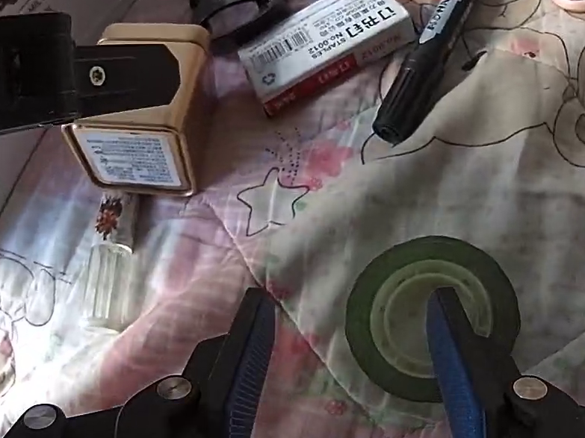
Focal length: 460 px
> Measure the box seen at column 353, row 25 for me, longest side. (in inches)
around 2.7 inches
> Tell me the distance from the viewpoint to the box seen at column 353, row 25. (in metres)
0.177 metres or so.
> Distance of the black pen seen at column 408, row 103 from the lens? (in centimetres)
Around 16.0 centimetres.
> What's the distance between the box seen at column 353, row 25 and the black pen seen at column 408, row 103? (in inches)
1.7 inches or so.
